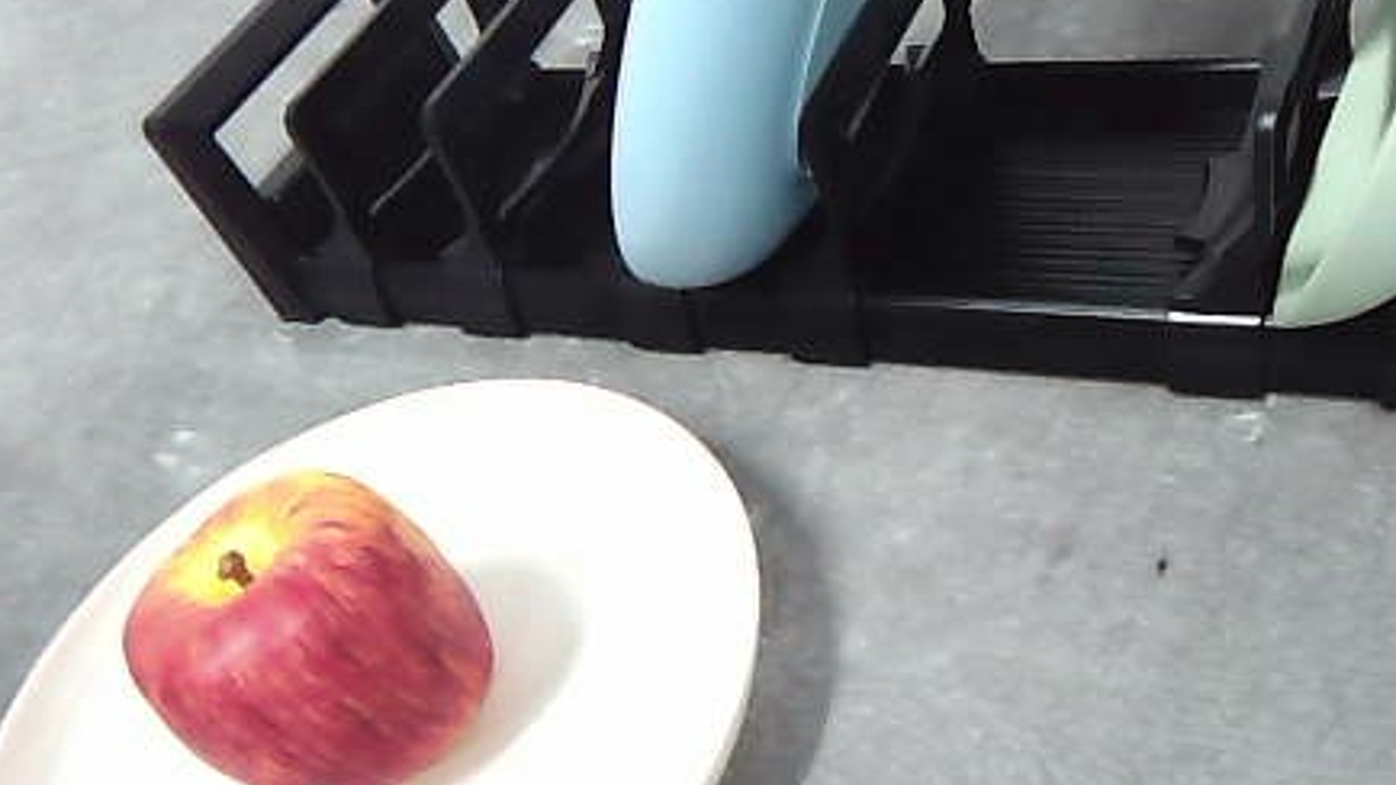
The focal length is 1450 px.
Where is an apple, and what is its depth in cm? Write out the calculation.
Pixel: (307, 641)
Edges: (199, 532), (429, 762)
Size in pixels = sqrt((429 - 199)^2 + (762 - 532)^2) = 325 px
Actual size: about 7.3 cm
Depth = focal length * actual size / size in pixels = 1450 * 7.3 / 325 = 32.6 cm
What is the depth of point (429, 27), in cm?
46.9
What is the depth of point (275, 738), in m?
0.312
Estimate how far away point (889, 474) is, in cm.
37.9
